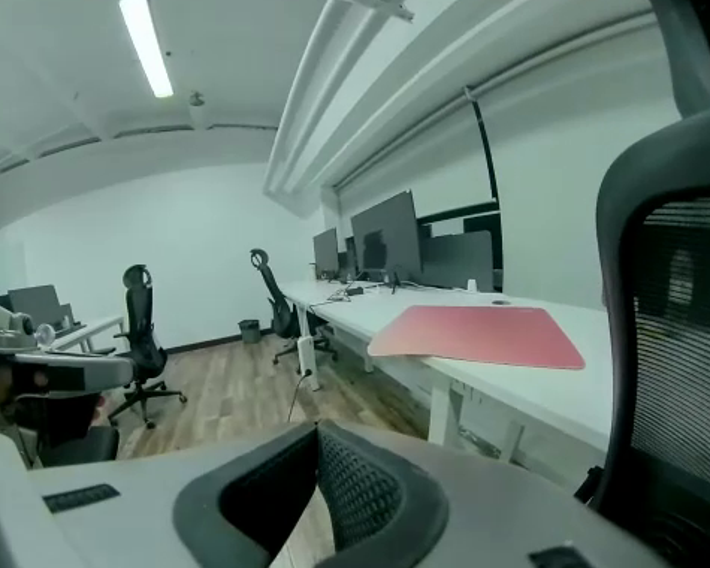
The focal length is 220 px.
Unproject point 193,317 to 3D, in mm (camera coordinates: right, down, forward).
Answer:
(-2169, 422, 2575)

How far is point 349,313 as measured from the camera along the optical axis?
84.5 cm

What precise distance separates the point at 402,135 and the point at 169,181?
2.965 meters

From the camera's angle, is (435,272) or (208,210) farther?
(208,210)

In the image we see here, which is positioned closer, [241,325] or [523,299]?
[523,299]

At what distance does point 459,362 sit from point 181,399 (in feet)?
6.714

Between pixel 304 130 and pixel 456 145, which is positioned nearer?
pixel 456 145

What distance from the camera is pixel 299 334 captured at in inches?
77.57

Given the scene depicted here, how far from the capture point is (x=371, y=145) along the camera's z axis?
1.675m

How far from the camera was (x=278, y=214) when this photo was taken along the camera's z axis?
307.2 centimetres

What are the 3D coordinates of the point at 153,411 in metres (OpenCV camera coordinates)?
(-1.608, 1.016, 1.222)

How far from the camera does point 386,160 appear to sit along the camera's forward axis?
69.63 inches

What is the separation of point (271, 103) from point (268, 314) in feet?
10.132

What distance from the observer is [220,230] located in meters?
2.717

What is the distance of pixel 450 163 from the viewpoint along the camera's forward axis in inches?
49.76

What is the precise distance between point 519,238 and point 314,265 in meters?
1.926

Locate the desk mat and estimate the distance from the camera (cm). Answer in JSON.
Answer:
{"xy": [480, 337], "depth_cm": 49.0}

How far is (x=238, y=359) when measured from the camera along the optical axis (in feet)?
7.441
